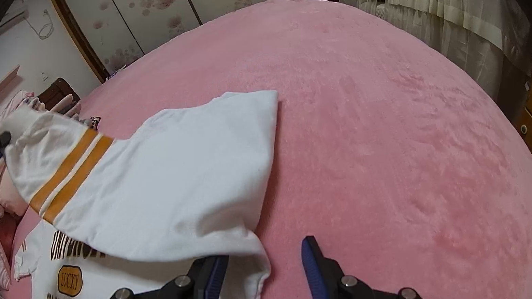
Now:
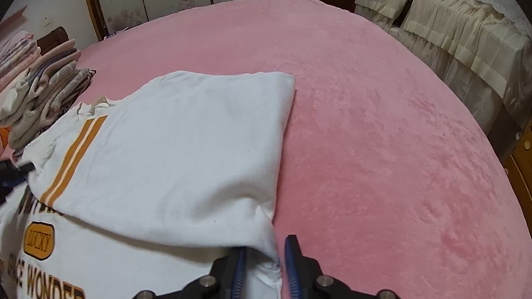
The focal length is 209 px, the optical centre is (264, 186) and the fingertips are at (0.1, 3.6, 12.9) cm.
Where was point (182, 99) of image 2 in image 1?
[170, 135]
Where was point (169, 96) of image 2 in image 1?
[159, 134]
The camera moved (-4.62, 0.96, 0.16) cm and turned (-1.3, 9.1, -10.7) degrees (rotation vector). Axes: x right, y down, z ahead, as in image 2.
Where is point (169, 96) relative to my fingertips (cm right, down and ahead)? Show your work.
Same point in image 1: (159, 134)
Lens distortion: large, but it mostly cancels out here
Corrected for the turn = (159, 134) rotated by (1.3, -9.1, 10.7) degrees = (126, 100)
Disparity in x = 126 − 169 = -43 px
Pixels from centre = 126 − 264 = -138 px
Depth = (focal length × move right − pixels from centre × move ahead) / disparity = (209 × (-4.62) − (-138) × 0.16) / (-43) = (-965.58 − (-22.08)) / (-43) = -943.5 / (-43) = 21.9 cm
Right of the camera ≈ -11.6 cm
Down from the camera ≈ -11.0 cm
From the fingertips = (right, down, depth) − fingertips = (-11.6, -11.0, 21.9) − (0.1, 3.6, 12.9) = (-11.7, -14.6, 9.0) cm
Between the fingers? no
